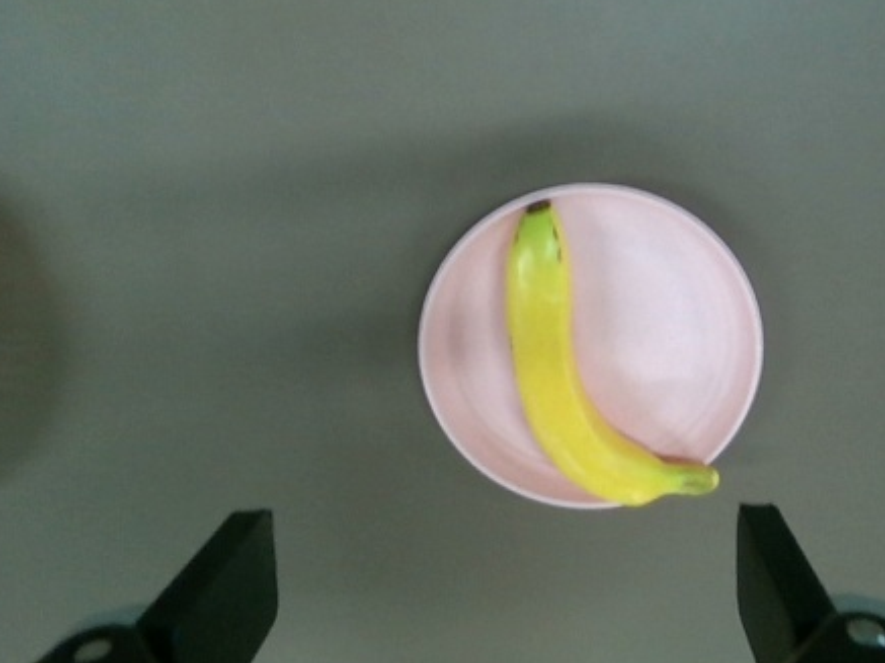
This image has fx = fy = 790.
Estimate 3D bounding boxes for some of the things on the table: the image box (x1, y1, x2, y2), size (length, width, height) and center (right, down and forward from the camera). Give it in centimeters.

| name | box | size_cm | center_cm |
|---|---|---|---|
| pink plate | [419, 185, 763, 509] | [19.5, 18.6, 2.0] | [8.6, 0.7, 46.0] |

